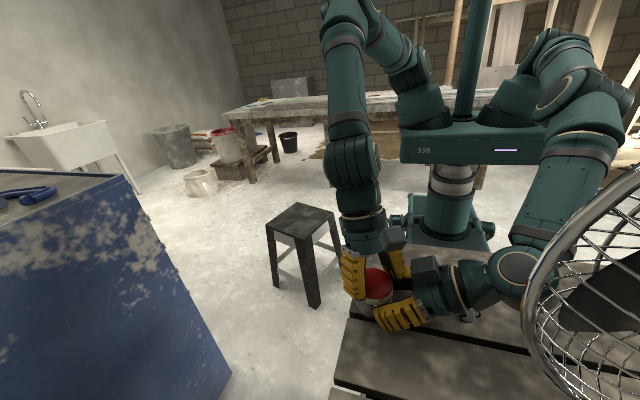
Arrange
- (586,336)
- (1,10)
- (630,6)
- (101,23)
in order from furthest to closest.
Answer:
(630,6)
(101,23)
(1,10)
(586,336)

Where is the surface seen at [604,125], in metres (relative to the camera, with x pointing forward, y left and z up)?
(0.331, -0.382, 0.100)

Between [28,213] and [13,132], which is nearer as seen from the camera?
[28,213]

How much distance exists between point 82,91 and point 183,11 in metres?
2.208

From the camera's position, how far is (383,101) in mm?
2001

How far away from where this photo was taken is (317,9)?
4.324 metres

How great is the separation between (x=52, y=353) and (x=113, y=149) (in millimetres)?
2810

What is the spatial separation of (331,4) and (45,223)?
690mm

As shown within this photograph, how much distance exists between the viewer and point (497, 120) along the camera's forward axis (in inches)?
28.11

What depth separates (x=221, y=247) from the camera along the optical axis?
188.9 centimetres

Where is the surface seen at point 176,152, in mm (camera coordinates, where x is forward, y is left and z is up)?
(3459, 2013, 666)

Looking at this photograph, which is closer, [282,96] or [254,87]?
[282,96]

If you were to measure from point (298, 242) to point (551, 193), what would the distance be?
96.5 cm

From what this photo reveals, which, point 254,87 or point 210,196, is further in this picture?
point 254,87

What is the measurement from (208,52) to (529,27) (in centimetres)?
521.5

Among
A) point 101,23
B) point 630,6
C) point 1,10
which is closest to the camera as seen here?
point 1,10

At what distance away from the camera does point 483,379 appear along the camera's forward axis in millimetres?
321

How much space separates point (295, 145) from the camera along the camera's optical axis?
363.1cm

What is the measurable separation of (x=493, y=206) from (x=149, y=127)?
431.3 centimetres

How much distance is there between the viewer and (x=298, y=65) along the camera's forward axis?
16.026 ft

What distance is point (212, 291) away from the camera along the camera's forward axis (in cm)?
151.9

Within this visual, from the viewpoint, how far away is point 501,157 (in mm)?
709

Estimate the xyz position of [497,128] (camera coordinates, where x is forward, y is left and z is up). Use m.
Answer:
(0.711, -0.512, 0.206)
